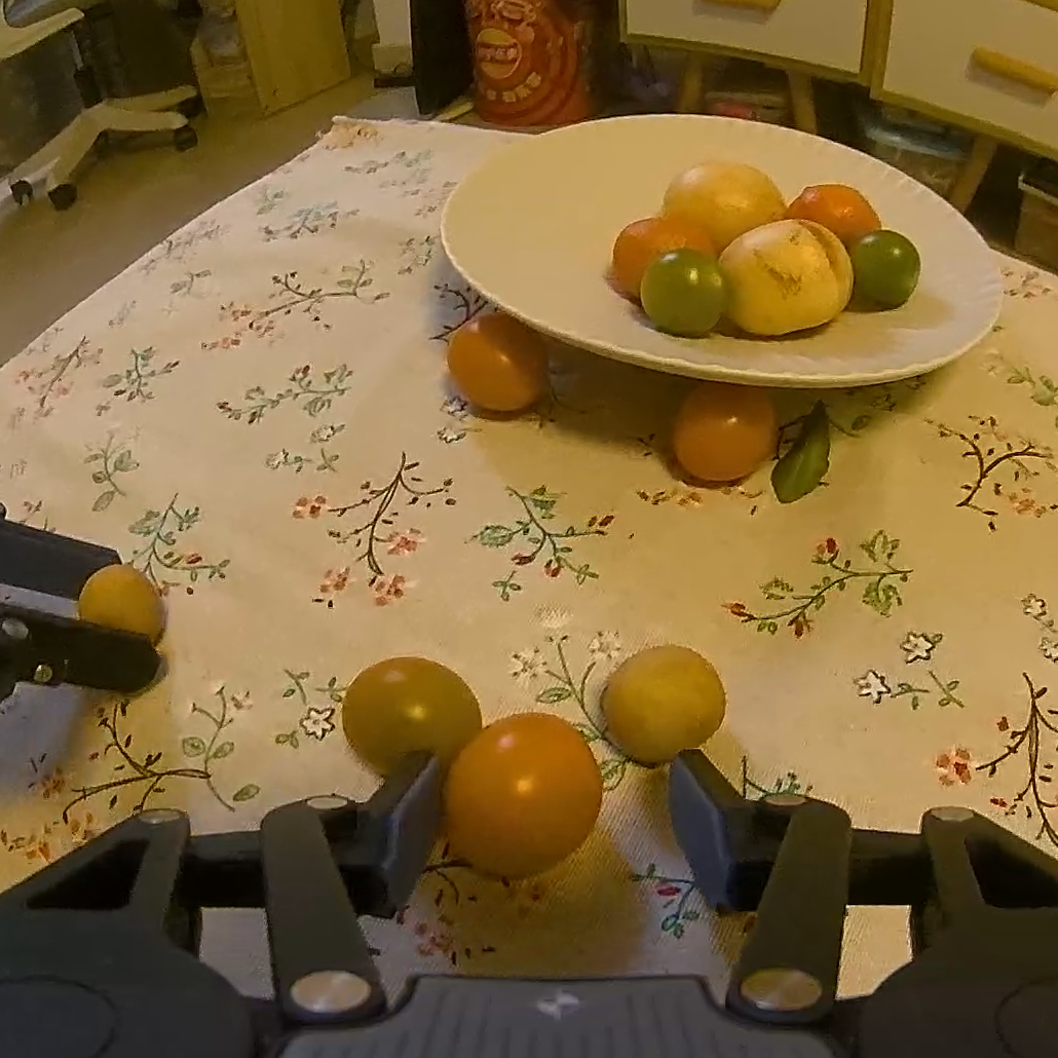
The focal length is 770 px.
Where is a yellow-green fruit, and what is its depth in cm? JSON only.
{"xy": [666, 697], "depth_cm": 16.4}
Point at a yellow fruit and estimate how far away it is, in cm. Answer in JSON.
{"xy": [723, 196], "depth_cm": 26.0}
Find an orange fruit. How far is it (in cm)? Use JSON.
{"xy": [649, 238], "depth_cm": 25.0}
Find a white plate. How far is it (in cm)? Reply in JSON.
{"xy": [529, 229], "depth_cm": 27.4}
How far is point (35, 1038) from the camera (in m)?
0.04
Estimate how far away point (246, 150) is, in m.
1.30
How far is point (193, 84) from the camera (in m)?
1.44
